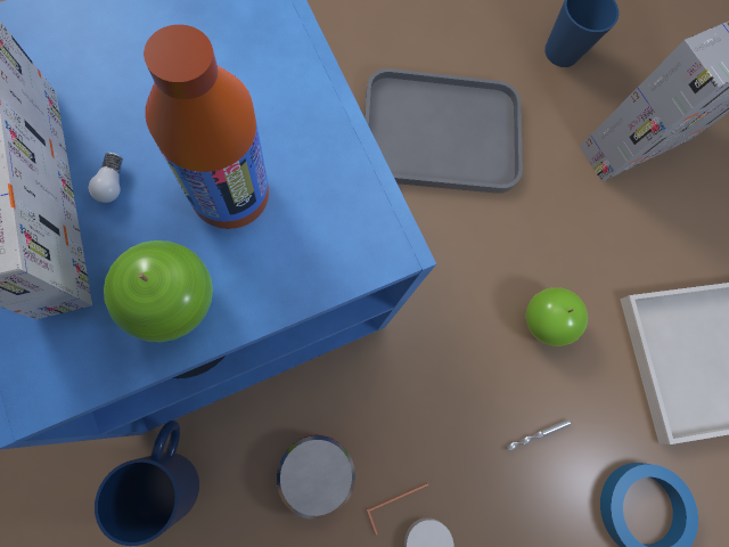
(1) what's the gap in depth from the mug at pixel (147, 492) to the tray at pixel (447, 129)
A: 0.233 m B: 0.155 m
Solution: B: 0.155 m
(2) Which is the far one, the can at pixel (316, 476) or the spot at pixel (215, 3)?
A: the can at pixel (316, 476) B: the spot at pixel (215, 3)
Solution: A: the can at pixel (316, 476)
(3) how far away is the hex key at pixel (388, 501) from the camera in this shot
A: 0.187 m B: 0.598 m C: 0.334 m
Solution: B: 0.598 m
